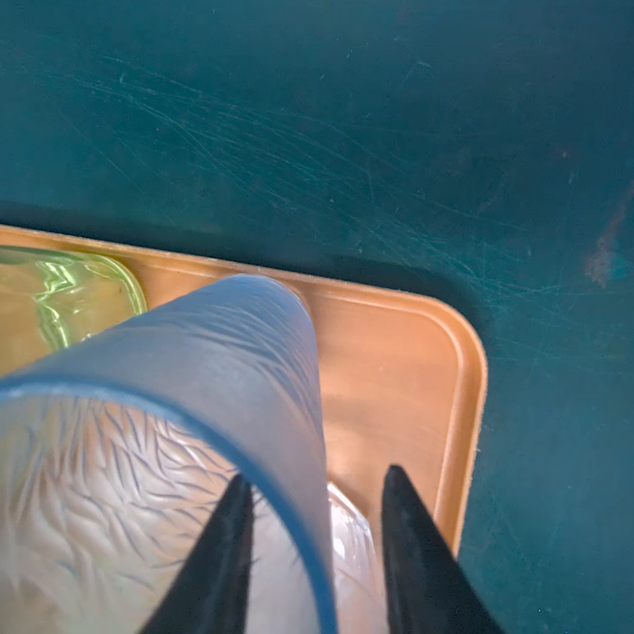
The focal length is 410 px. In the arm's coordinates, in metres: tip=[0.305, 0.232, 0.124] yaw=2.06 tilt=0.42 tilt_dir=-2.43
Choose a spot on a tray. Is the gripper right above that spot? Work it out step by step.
Tray: at (414, 355)
Where the gripper would land: (324, 356)
Gap right in the picture ≈ 0.044 m
Gap up in the picture ≈ 0.002 m
Picture right, in the arm's axes = (cos(yaw), sin(yaw)) = (cos(2.06), sin(2.06)) = (-0.470, 0.883)
Picture up, in the arm's axes = (-sin(yaw), cos(yaw)) = (-0.883, -0.470)
Move = gap right · picture right + gap up · picture up = 0.044 · (-0.470, 0.883) + 0.002 · (-0.883, -0.470) = (-0.022, 0.038) m
Goal = tip + move = (0.305, 0.232) + (-0.022, 0.038) = (0.283, 0.270) m
Length of the move = √((-0.022)² + 0.038²) = 0.044 m
Lined up (within 0.02 m)? 0.044 ≥ 0.02, so no
